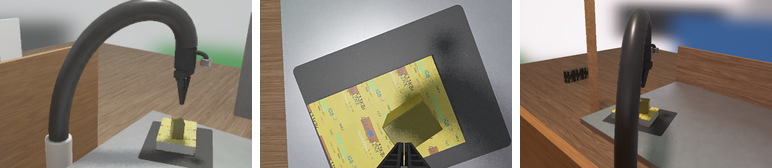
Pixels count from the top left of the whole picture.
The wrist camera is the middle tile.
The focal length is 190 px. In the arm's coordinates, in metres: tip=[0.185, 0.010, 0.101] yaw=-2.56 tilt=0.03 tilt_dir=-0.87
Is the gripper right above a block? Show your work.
Block: pixel (411, 122)
Where the gripper would land: (404, 125)
Offset right in the picture ≈ 0.007 m
Offset up in the picture ≈ 0.004 m
Picture right, in the arm's axes = (cos(yaw), sin(yaw)) = (cos(-2.56), sin(-2.56)) = (-0.836, -0.549)
Picture up, in the arm's axes = (-sin(yaw), cos(yaw)) = (0.549, -0.836)
Move = offset right * picture right + offset up * picture up = 0.007 * (-0.836, -0.549) + 0.004 * (0.549, -0.836) = (-0.004, -0.007) m
Target = tip + move = (0.185, 0.010) + (-0.004, -0.007) = (0.181, 0.003) m
Distance to move = sqrt((-0.004)^2 + (-0.007)^2) = 0.008 m
Lined up (within 0.02 m)? 0.008 < 0.02, so yes
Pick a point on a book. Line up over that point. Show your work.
Book: pixel (366, 112)
Where the gripper would land: (404, 125)
Offset right in the picture ≈ -0.053 m
Offset up in the picture ≈ -0.001 m
Picture right, in the arm's axes = (cos(yaw), sin(yaw)) = (cos(-2.56), sin(-2.56)) = (-0.836, -0.549)
Picture up, in the arm's axes = (-sin(yaw), cos(yaw)) = (0.549, -0.836)
Move = offset right * picture right + offset up * picture up = -0.053 * (-0.836, -0.549) + (-0.001) * (0.549, -0.836) = (0.044, 0.030) m
Target = tip + move = (0.185, 0.010) + (0.044, 0.030) = (0.229, 0.040) m
Distance to move = sqrt(0.044^2 + 0.030^2) = 0.053 m
Already lined up (within 0.02 m)? 0.053 >= 0.02, so no
